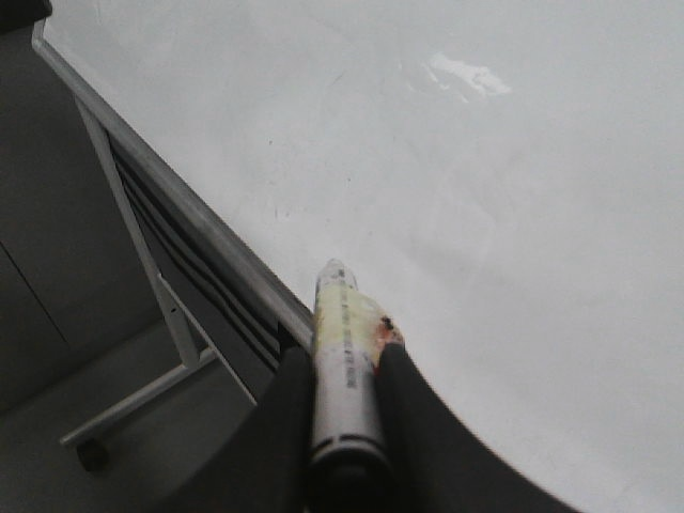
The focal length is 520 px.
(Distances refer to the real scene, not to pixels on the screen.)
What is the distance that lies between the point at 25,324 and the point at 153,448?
378mm

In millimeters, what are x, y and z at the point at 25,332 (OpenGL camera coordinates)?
(-659, -180, -1083)

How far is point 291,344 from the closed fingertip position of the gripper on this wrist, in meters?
0.354

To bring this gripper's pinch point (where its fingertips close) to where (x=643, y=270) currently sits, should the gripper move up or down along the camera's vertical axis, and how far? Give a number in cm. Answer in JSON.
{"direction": "up", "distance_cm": 2.2}

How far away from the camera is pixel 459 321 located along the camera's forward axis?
0.253m

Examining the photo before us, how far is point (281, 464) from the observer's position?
7.1 centimetres

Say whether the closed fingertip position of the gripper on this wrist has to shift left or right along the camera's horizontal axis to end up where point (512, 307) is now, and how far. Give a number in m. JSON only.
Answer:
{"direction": "right", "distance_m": 0.074}

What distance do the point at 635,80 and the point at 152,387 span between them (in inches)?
47.36

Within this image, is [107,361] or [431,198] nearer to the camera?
[431,198]

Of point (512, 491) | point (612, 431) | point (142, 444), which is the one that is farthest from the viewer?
point (142, 444)

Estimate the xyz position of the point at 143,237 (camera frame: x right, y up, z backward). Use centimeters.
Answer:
(-32.2, 1.2, -83.6)

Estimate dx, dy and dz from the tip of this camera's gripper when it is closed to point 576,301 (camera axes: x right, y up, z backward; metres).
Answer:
(0.095, 0.008, -0.100)

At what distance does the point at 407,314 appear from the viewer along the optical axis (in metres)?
0.272

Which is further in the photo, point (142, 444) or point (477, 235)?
point (142, 444)

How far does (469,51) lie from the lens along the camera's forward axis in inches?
9.80

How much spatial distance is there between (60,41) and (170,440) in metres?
0.904

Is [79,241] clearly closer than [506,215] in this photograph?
No

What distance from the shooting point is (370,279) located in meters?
0.289

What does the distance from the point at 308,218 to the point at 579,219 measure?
0.157m

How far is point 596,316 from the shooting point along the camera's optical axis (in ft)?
0.697

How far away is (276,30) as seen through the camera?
1.100ft

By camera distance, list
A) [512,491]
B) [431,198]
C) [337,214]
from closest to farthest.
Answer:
[512,491], [431,198], [337,214]

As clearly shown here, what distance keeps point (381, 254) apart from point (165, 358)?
3.793ft

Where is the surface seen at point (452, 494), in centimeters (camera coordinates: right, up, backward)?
(1.3, -3.0, -6.3)

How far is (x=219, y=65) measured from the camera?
37.5cm

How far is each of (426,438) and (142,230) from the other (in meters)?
0.793

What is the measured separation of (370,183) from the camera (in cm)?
28.8
